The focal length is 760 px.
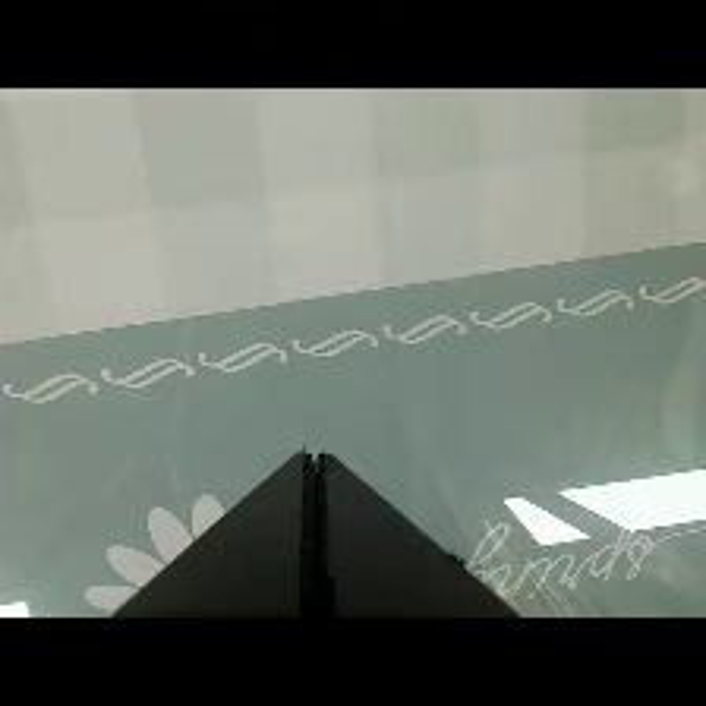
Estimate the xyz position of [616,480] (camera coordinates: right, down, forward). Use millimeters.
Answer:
(125, 50, 330)

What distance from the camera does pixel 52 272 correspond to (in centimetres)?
26.1

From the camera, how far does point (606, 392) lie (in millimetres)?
315

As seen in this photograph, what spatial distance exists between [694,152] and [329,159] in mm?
141

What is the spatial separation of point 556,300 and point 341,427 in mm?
98

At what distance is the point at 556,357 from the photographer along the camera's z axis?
306mm

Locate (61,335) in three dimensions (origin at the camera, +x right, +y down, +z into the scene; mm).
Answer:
(-95, -11, 269)

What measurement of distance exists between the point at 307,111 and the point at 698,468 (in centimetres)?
22.9

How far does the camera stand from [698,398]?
324 millimetres

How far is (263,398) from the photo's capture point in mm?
290

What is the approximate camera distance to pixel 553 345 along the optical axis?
304mm

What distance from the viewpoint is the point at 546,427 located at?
0.32 metres

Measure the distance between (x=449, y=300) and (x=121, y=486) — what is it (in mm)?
145

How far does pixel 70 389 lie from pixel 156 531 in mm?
67

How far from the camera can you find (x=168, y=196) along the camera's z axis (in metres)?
0.26

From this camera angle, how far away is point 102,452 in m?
0.28

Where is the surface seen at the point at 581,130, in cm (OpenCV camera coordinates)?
(9.3, -8.6, 27.8)

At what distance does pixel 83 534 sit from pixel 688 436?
10.10 inches
